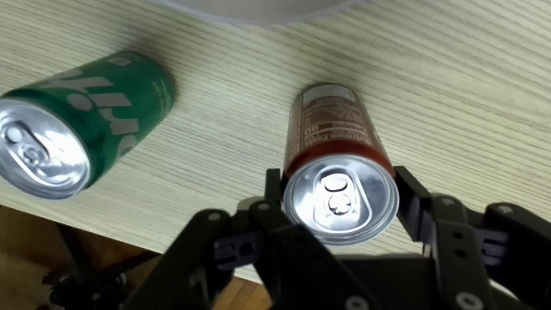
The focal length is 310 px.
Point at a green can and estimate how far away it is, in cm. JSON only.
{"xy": [125, 107], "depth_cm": 17.3}
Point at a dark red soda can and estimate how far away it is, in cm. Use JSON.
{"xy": [335, 125], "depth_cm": 15.7}
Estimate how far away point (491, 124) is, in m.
0.23
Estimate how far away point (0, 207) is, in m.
1.32
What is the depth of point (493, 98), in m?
0.22
